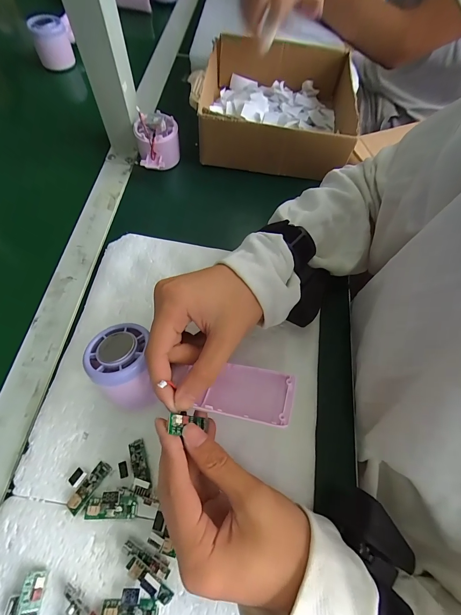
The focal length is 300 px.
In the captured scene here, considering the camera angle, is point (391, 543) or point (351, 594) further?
point (391, 543)

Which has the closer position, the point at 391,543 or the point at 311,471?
the point at 391,543

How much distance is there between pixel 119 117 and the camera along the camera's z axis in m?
0.39

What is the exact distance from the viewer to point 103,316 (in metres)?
0.32

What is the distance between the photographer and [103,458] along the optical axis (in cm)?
26.3

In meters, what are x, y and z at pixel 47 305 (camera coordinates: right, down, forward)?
(-0.197, -0.002, 0.328)

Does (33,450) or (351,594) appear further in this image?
(33,450)

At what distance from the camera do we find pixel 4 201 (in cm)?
68.4

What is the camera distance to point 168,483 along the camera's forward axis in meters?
0.20

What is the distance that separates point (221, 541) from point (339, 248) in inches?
10.28

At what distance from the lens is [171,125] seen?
1.297 feet

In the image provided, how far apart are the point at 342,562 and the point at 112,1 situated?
20.46 inches

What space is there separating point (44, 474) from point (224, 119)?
0.41 m

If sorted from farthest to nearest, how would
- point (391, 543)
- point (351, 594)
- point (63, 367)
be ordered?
point (63, 367)
point (391, 543)
point (351, 594)

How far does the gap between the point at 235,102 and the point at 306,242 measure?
0.30 meters

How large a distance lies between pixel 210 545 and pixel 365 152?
0.52 metres

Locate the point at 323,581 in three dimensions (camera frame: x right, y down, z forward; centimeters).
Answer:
(5.3, 15.8, 17.6)

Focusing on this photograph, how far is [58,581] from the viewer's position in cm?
22.4

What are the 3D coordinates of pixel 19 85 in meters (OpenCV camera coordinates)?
(-0.563, -0.593, 0.814)

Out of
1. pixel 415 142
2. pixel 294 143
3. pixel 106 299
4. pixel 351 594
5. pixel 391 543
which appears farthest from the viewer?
pixel 294 143

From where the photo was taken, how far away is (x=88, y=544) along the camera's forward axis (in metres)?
0.24

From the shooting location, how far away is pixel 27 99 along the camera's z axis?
0.84m

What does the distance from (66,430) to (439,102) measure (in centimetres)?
94.2
